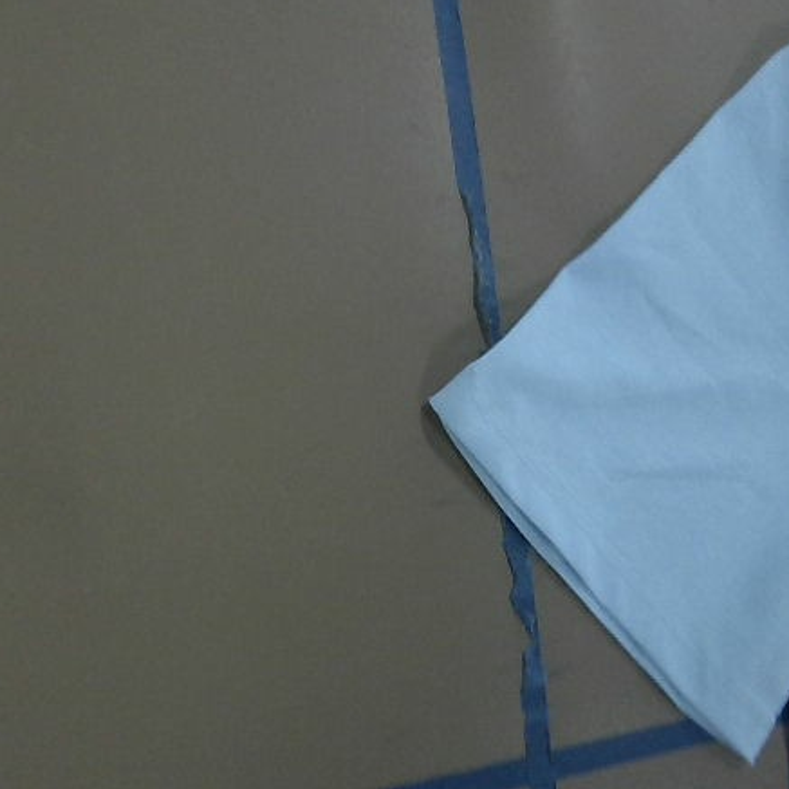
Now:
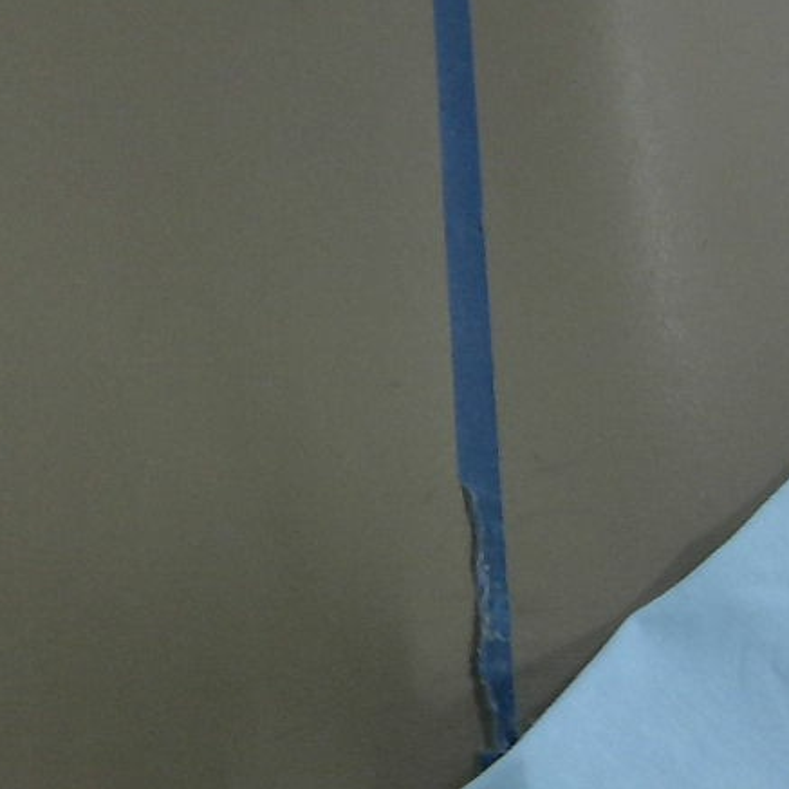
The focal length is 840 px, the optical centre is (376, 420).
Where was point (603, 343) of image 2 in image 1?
[540, 97]
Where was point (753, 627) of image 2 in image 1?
[634, 272]
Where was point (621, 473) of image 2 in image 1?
[555, 182]
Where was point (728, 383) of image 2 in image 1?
[617, 122]
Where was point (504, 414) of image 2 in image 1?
[482, 145]
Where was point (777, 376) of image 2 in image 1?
[647, 117]
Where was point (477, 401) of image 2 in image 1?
[465, 137]
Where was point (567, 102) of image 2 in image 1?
out of view
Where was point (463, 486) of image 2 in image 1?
[460, 192]
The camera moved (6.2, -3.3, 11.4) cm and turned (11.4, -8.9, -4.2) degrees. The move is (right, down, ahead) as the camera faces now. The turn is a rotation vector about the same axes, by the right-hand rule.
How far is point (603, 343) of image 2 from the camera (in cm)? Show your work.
Match in image 1: (540, 97)
Lens distortion: small
Corrected for the turn = (540, 97) rotated by (-11.4, 8.9, 4.2) degrees = (686, 285)
Disparity in x = 686 − 603 = 83 px
Pixels from centre = 686 − 376 = 310 px
Depth = (focal length × move right − pixels from centre × move ahead) / disparity = (840 × 6.2 − 310 × 11.4) / 83 = (5208 − 3534) / 83 = 1674 / 83 = 20.2 cm
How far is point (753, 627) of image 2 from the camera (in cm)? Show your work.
Match in image 1: (634, 272)
Lens distortion: small
Corrected for the turn = (634, 272) rotated by (-11.4, 8.9, 4.2) degrees = (786, 462)
Disparity in y = 462 − 627 = -165 px
Pixels from centre = 462 − 420 = 42 px
Depth = (focal length × move down − pixels from centre × move ahead) / disparity = (840 × (-3.3) − 42 × 11.4) / (-165) = (-2772 − 478.8) / (-165) = -3250.8 / (-165) = 19.7 cm
